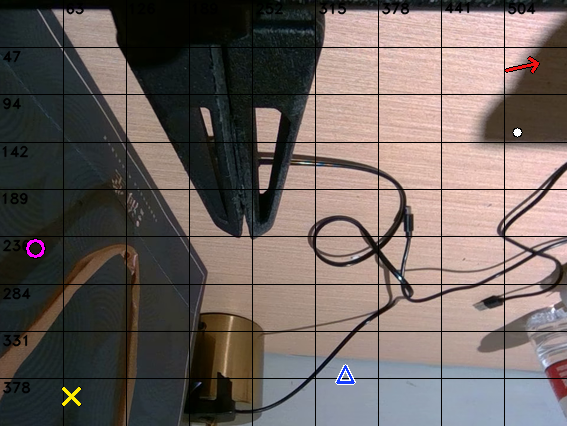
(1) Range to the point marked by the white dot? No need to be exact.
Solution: Approx. 0.28 m
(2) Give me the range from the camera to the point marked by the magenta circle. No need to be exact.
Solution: Approx. 0.19 m
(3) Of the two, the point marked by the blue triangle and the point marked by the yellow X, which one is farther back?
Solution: The point marked by the blue triangle
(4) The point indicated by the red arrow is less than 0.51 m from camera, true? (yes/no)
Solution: Yes
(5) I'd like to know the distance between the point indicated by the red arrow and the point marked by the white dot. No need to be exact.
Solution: Approx. 0.05 m
